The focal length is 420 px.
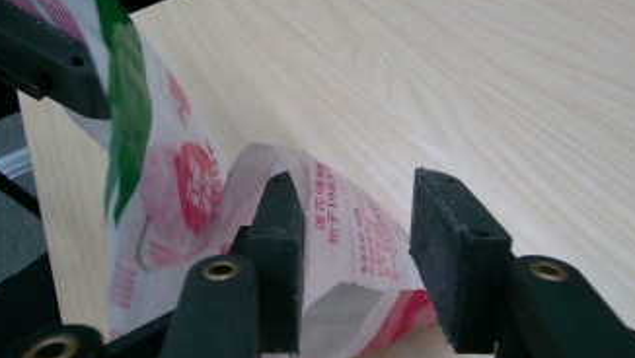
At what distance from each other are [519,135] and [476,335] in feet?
0.707

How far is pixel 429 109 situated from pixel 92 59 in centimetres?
22.1

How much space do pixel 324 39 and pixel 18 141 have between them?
4.165 feet

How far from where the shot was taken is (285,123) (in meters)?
0.292

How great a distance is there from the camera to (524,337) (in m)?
0.063

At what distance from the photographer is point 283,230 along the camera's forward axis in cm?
7.6

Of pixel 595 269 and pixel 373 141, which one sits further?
pixel 373 141

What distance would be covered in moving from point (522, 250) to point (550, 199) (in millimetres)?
38

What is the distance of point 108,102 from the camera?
0.109 metres

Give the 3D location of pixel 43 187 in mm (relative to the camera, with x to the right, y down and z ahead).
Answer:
(-184, 6, 286)

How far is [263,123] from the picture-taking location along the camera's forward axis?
0.295 metres

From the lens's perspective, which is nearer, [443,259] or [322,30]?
[443,259]

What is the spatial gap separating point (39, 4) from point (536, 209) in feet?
0.771

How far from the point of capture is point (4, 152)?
4.026ft

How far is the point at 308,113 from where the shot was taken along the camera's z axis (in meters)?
0.295

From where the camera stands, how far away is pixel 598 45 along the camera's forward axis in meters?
0.300

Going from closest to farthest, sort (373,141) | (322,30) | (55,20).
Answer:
(55,20) → (373,141) → (322,30)

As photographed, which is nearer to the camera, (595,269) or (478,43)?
(595,269)

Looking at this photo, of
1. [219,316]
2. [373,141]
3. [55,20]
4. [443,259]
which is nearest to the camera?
[219,316]

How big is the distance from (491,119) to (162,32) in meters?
0.286

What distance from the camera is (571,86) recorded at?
280 mm

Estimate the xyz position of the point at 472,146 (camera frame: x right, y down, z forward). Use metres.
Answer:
(0.096, -0.020, 0.261)

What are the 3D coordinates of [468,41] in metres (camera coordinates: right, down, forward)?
(0.115, -0.105, 0.319)
